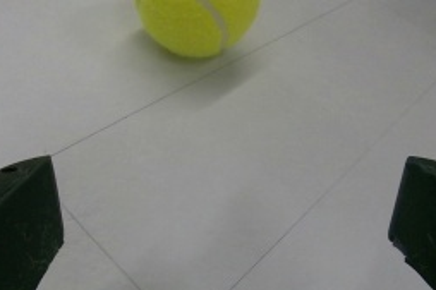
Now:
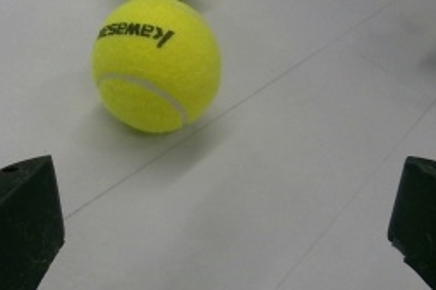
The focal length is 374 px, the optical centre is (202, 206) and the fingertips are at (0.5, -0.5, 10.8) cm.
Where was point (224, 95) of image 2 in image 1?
[257, 32]
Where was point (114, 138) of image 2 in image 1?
[151, 61]
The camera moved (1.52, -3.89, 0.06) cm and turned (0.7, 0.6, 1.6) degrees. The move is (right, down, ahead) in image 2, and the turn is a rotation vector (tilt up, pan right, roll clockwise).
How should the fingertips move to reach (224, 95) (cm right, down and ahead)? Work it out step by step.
Same point in image 1: (257, 32)
Lens distortion: small
Without the rotation = (257, 32) rotated by (-0.7, -0.6, -1.6) degrees = (248, 36)
Parallax in y = 36 - 95 = -59 px
Pixels from centre = 36 - 206 = -170 px
Depth = (focal length · move down - pixels from centre · move ahead) / parallax = (374 · (-3.89) - (-170) · 0.06) / (-59) = (-1454.86 - (-10.2)) / (-59) = -1444.66 / (-59) = 24.5 cm
Right of the camera = (x - centre x) · depth / focal length = (224 - 202) · 24.5 / 374 = 1.4 cm
Down from the camera = (y - centre y) · depth / focal length = (95 - 206) · 24.5 / 374 = -7.3 cm
Offset = (right, down, depth) - fingertips = (1.4, -7.3, 24.5) - (0.5, -0.5, 10.8) = (0.9, -6.8, 13.7) cm
Between the fingers? no
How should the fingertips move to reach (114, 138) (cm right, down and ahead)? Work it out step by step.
Same point in image 1: (151, 61)
Lens distortion: small
Without the rotation = (151, 61) rotated by (-0.7, -0.6, -1.6) degrees = (143, 68)
Parallax in y = 68 - 138 = -70 px
Pixels from centre = 68 - 206 = -138 px
Depth = (focal length · move down - pixels from centre · move ahead) / parallax = (374 · (-3.89) - (-138) · 0.06) / (-70) = (-1454.86 - (-8.28)) / (-70) = -1446.58 / (-70) = 20.7 cm
Right of the camera = (x - centre x) · depth / focal length = (114 - 202) · 20.7 / 374 = -4.9 cm
Down from the camera = (y - centre y) · depth / focal length = (138 - 206) · 20.7 / 374 = -3.8 cm
Offset = (right, down, depth) - fingertips = (-4.9, -3.8, 20.7) - (0.5, -0.5, 10.8) = (-5.4, -3.3, 9.9) cm
Between the fingers? no
